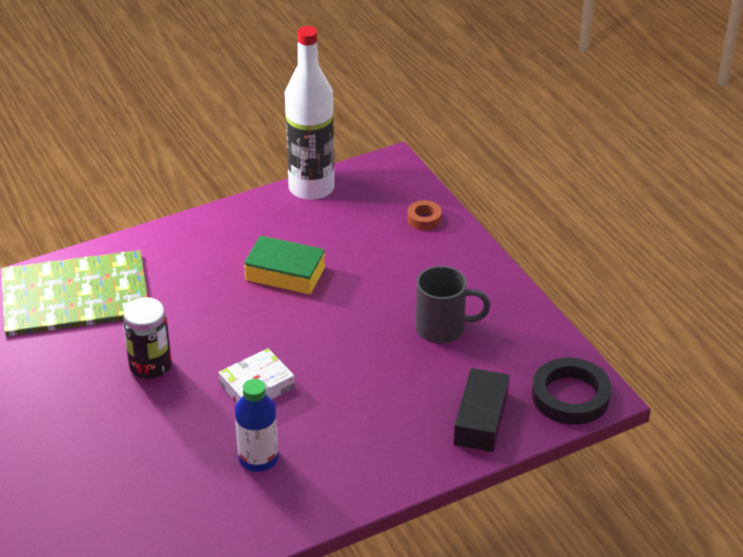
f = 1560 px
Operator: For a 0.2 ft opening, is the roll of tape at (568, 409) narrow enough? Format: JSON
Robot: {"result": false}
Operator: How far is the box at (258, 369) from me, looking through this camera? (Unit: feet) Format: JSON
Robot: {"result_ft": 7.4}
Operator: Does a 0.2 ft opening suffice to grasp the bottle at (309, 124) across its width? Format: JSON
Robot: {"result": false}
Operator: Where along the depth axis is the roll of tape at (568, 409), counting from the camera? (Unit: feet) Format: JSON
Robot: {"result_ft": 7.2}
